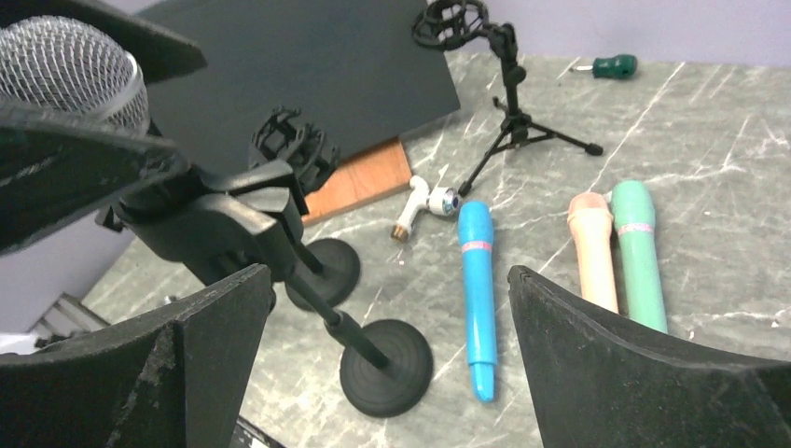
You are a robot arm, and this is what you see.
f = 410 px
Question: If you cut out the green microphone seen at [630, 204] and the blue microphone seen at [476, 229] and pasted them in a row keeping their left-to-right order, which would be leftmost, the green microphone seen at [630, 204] or the blue microphone seen at [476, 229]?
Answer: the blue microphone

Question: Suppose I flip the picture like a mirror. Where does the green microphone seen at [630, 204] land relative to the blue microphone seen at [476, 229]: left or right?
Answer: left

